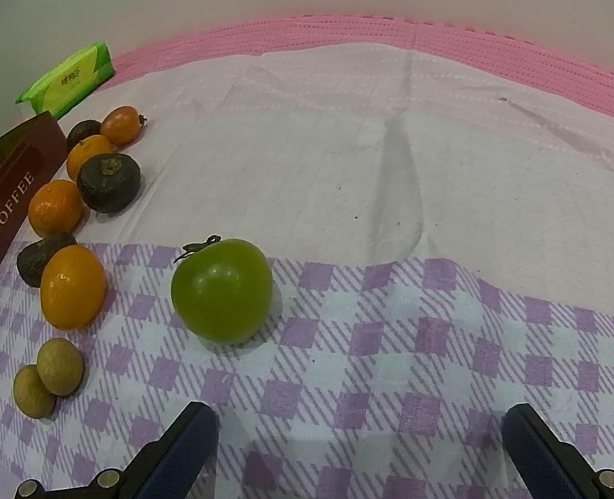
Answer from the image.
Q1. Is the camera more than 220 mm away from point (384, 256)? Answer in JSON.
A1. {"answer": false}

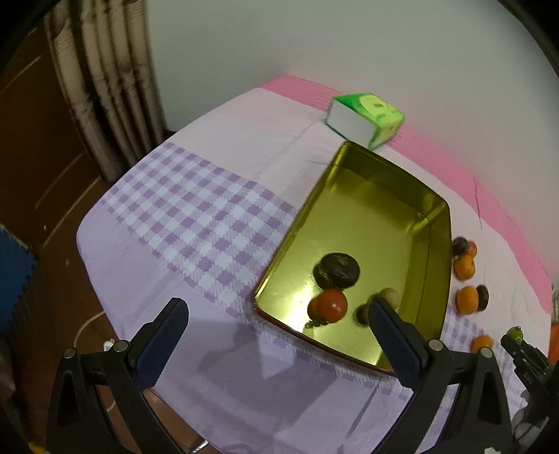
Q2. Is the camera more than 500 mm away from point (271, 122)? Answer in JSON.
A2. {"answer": false}

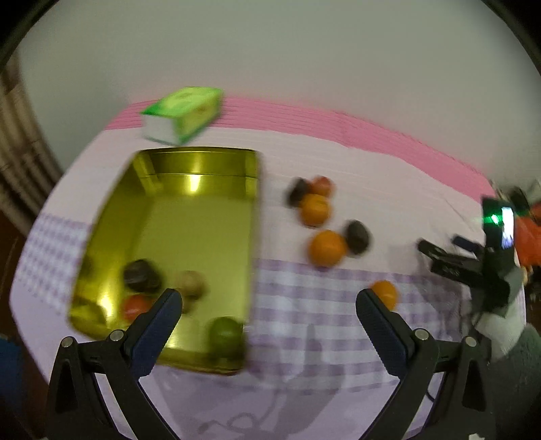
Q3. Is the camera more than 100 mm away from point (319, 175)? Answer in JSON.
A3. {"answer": true}

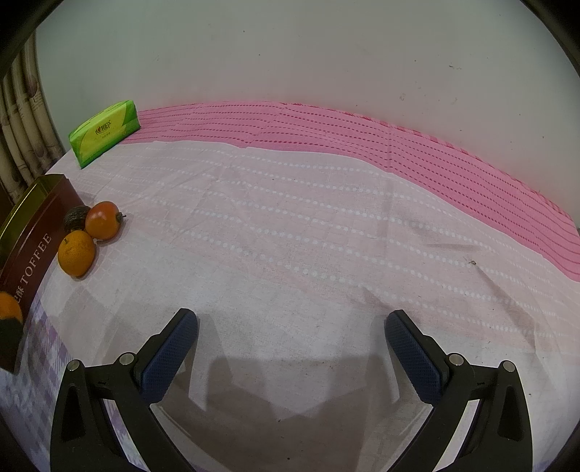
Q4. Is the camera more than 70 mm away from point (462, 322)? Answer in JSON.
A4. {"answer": true}

